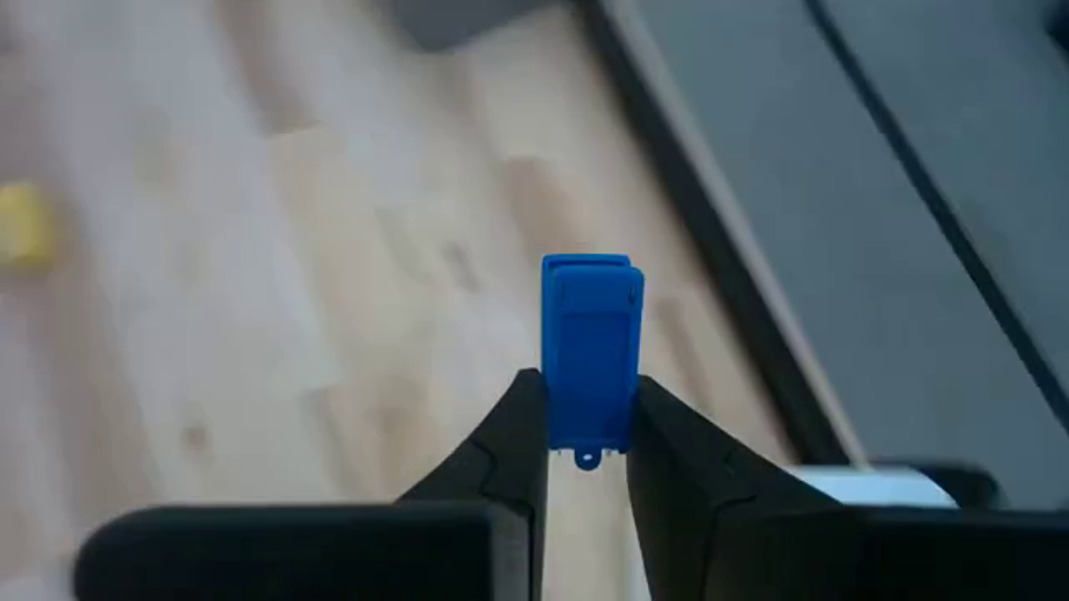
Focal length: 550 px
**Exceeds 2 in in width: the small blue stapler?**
no

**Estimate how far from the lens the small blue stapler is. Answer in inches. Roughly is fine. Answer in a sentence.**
The small blue stapler is at a depth of 4 in.

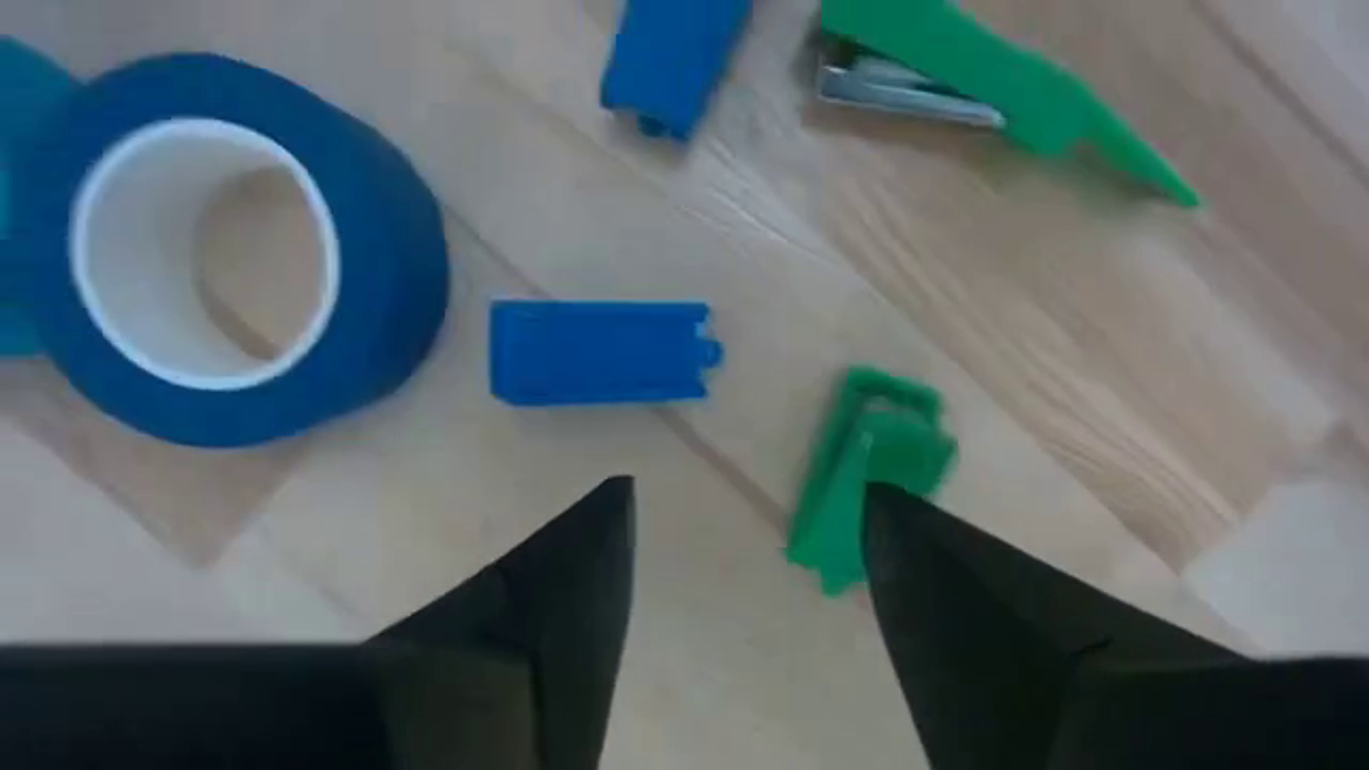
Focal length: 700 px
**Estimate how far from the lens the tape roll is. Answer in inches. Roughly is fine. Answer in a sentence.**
The tape roll is at a depth of 5 in.

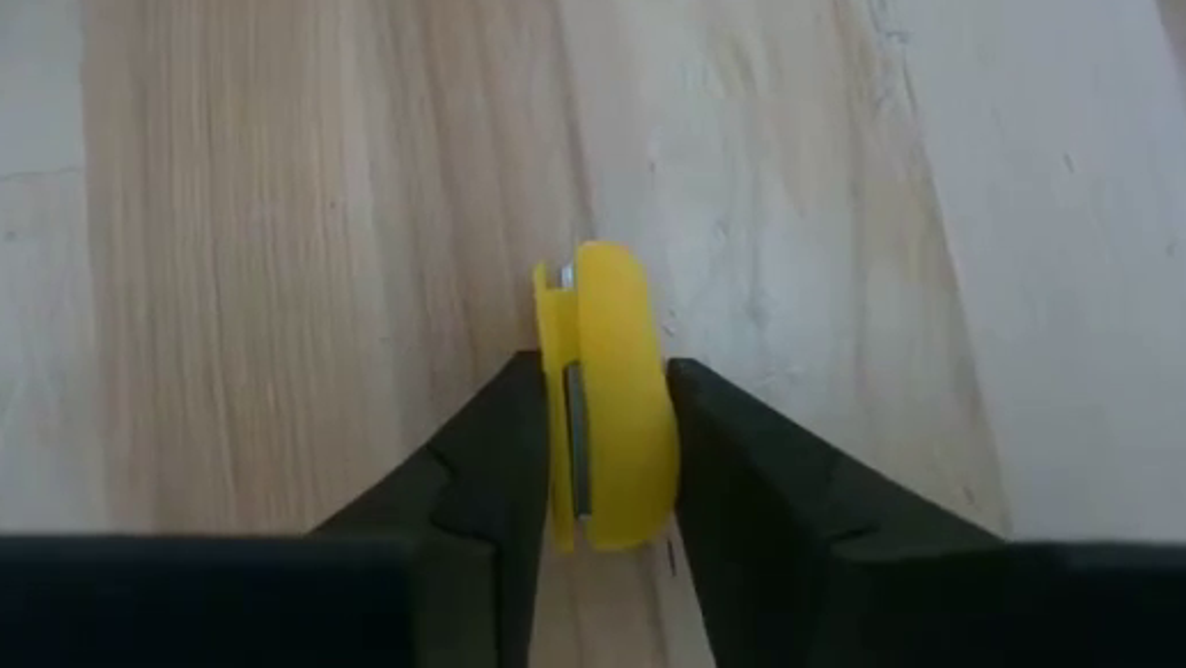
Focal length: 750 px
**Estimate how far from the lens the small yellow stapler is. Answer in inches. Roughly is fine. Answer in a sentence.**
The small yellow stapler is at a depth of 4 in.

